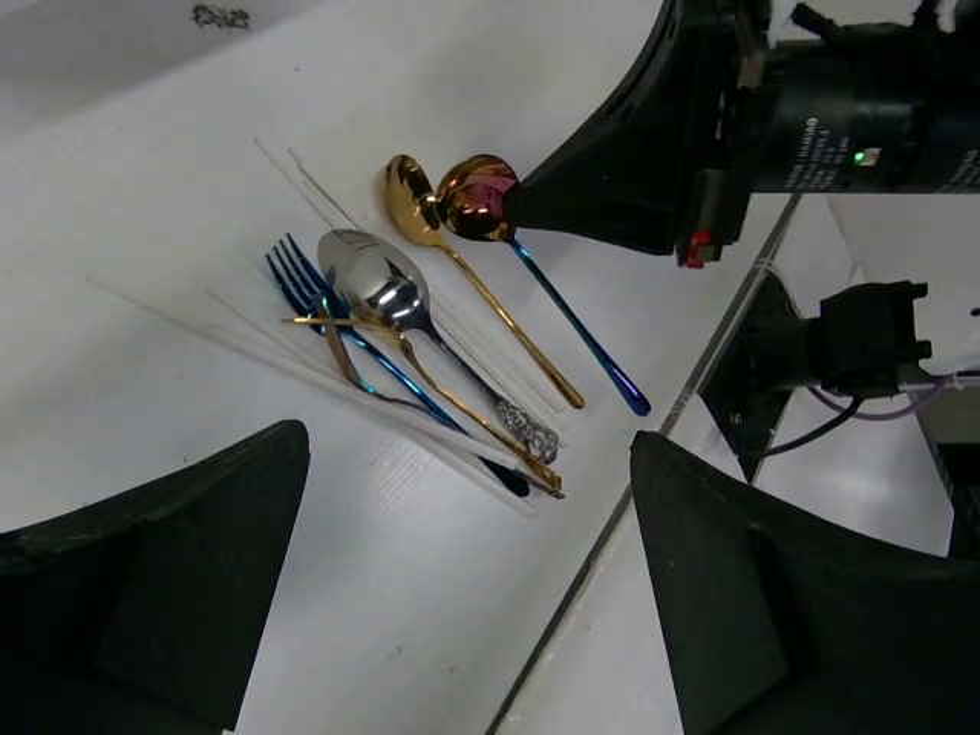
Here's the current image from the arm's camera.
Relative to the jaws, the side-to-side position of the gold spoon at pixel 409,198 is 4.0 centimeters left.
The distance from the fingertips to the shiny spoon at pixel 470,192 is 14.5 centimeters.
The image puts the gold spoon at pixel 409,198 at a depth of 33.0 centimeters.
